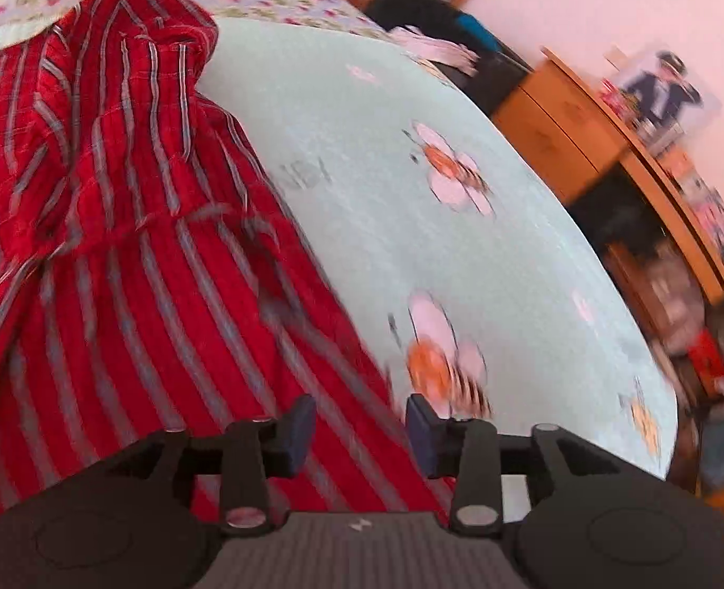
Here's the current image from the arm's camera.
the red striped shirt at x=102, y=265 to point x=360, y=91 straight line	0.45 meters.
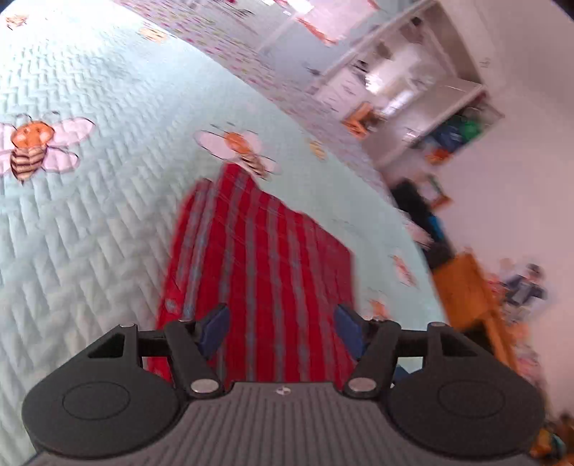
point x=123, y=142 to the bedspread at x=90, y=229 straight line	0.13 meters.
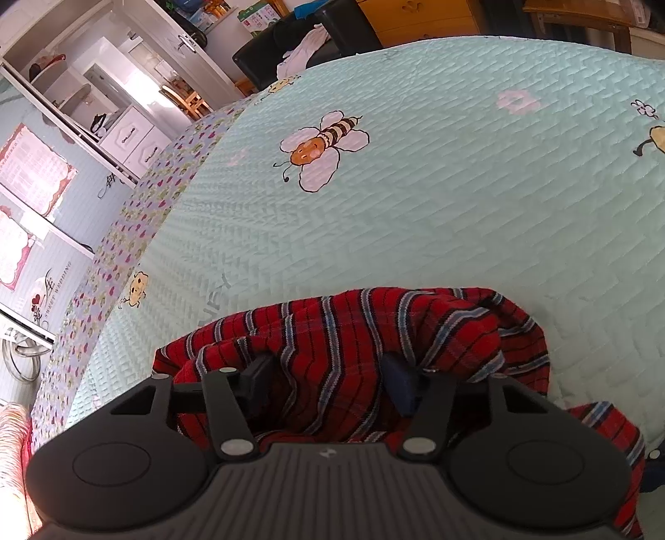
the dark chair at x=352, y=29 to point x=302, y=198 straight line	0.99 meters.
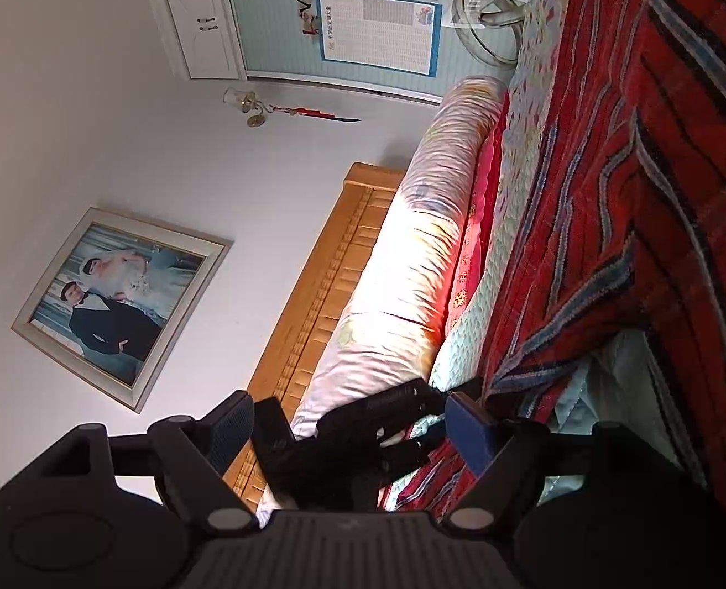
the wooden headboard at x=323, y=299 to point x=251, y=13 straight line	1.60 meters.
